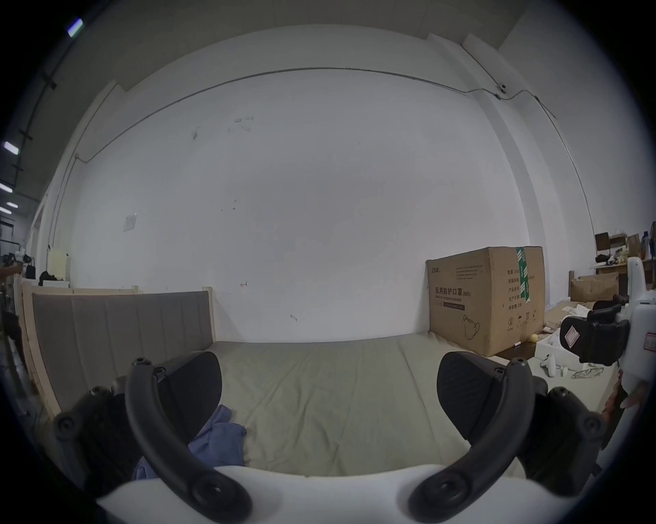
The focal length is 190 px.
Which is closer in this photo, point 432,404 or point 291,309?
point 432,404

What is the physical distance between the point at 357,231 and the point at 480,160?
151.6 cm

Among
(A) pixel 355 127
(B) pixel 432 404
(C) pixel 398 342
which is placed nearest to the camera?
(B) pixel 432 404

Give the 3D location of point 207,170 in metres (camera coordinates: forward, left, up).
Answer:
(1.305, 1.014, 0.779)

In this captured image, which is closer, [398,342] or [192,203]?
[398,342]

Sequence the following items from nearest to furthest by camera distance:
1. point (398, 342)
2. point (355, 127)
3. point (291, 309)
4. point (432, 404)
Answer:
point (432, 404)
point (398, 342)
point (291, 309)
point (355, 127)

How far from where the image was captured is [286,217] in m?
1.268

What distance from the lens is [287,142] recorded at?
132.9 centimetres

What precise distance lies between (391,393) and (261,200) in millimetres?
1336

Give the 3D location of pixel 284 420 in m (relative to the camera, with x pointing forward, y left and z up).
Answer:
(0.409, 0.119, -0.432)

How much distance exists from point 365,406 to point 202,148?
2.108 meters

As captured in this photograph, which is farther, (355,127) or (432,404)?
(355,127)

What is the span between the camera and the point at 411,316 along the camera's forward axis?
1.215 meters

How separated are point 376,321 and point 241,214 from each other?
46.54 inches

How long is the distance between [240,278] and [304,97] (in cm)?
171.7

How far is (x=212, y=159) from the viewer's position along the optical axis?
1.315 meters

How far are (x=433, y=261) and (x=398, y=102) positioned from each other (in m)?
1.571

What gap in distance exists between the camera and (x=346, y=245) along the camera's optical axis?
1.256 metres

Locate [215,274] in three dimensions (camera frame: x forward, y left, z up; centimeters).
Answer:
(122.2, 79.5, -7.9)

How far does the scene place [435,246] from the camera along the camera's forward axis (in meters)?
1.262

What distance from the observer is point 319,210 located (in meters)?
1.275

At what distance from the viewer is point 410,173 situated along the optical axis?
4.297 feet

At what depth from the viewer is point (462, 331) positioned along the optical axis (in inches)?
32.70
